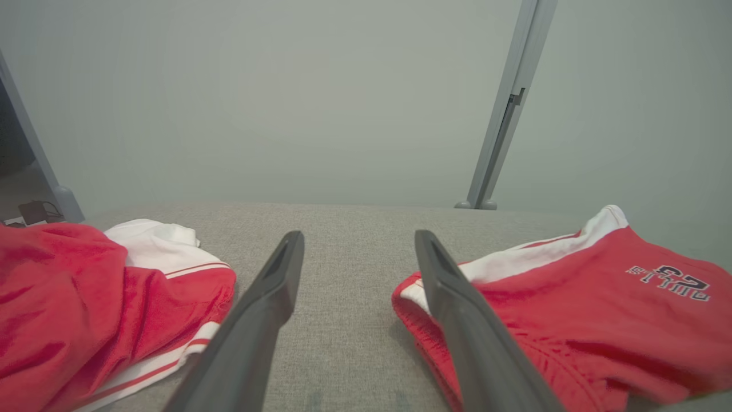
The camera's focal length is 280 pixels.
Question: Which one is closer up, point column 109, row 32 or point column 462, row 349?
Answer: point column 462, row 349

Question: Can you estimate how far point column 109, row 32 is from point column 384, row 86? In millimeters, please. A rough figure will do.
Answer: around 508 mm

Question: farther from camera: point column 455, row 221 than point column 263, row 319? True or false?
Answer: true

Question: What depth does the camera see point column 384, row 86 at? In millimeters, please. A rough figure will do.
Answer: around 550 mm

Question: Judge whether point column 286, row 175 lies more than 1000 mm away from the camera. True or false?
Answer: false

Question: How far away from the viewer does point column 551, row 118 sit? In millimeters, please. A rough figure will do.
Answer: around 610 mm

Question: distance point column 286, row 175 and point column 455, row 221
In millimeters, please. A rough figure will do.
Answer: around 419 mm

